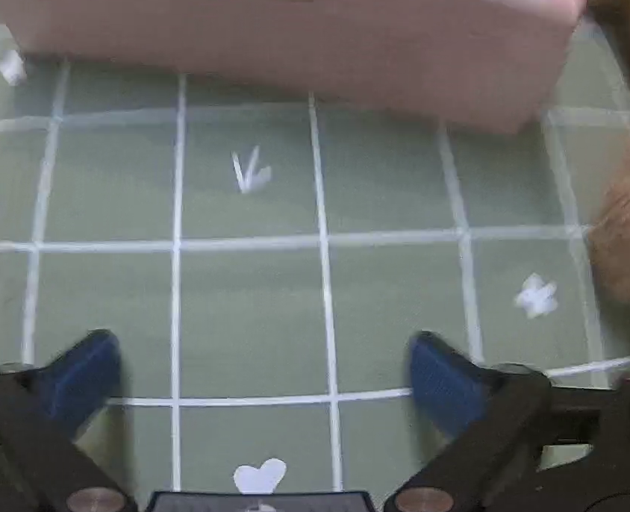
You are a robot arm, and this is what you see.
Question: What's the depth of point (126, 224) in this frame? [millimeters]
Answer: Looks like 172 mm.

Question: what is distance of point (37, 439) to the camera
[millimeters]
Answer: Roughly 66 mm.

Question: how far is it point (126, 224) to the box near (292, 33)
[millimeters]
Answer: The distance is about 81 mm.

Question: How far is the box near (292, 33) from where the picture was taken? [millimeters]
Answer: Close to 162 mm.

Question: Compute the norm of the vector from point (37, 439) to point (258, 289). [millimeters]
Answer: Straight line: 106 mm.

